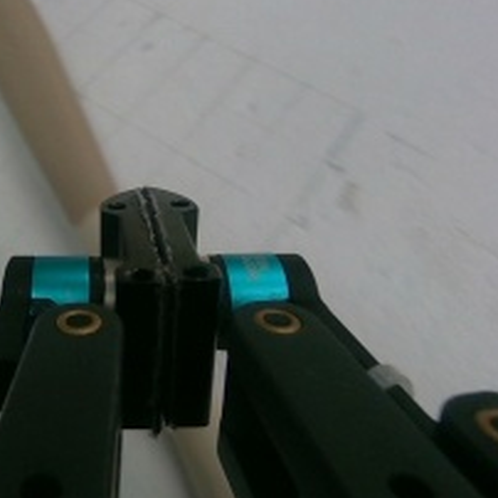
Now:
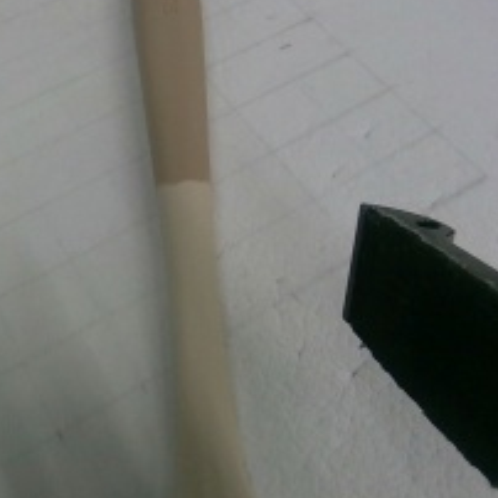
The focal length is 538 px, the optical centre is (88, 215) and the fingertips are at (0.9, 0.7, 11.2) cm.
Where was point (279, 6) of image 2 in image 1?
[127, 10]
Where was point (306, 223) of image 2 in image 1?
[232, 206]
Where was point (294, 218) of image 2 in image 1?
[219, 205]
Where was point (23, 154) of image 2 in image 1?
out of view
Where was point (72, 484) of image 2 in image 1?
out of view
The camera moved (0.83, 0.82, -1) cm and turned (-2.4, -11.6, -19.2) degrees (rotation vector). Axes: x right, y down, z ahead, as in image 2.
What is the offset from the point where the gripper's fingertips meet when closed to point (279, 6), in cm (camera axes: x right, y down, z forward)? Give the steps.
In image 1: (127, 10)
Lens distortion: small
Without the rotation = (127, 10) rotated by (2.4, 11.6, 19.2) degrees = (314, 18)
Disparity in x = 314 - 279 = 35 px
Pixels from centre = 314 - 88 = 226 px
Depth = (focal length · move right - pixels from centre · move ahead) / disparity = (538 · 0.83 - 226 · (-1)) / 35 = (446.54 - (-226)) / 35 = 672.54 / 35 = 19.2 cm
Right of the camera ≈ 6.9 cm
Down from the camera ≈ -7.6 cm
From the fingertips = (right, down, depth) - fingertips = (6.9, -7.6, 19.2) - (0.9, 0.7, 11.2) = (6.0, -8.3, 8.0) cm
Between the fingers? no
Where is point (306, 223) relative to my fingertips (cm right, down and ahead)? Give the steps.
In image 1: (232, 206)
Lens distortion: small
Without the rotation = (232, 206) rotated by (2.4, 11.6, 19.2) degrees = (353, 253)
Disparity in x = 353 - 306 = 47 px
Pixels from centre = 353 - 88 = 265 px
Depth = (focal length · move right - pixels from centre · move ahead) / disparity = (538 · 0.83 - 265 · (-1)) / 47 = (446.54 - (-265)) / 47 = 711.54 / 47 = 15.1 cm
Right of the camera = (x - centre x) · depth / focal length = (306 - 88) · 15.1 / 538 = 6.1 cm
Down from the camera = (y - centre y) · depth / focal length = (223 - 215) · 15.1 / 538 = 0.2 cm
From the fingertips = (right, down, depth) - fingertips = (6.1, 0.2, 15.1) - (0.9, 0.7, 11.2) = (5.2, -0.5, 3.9) cm
Between the fingers? no
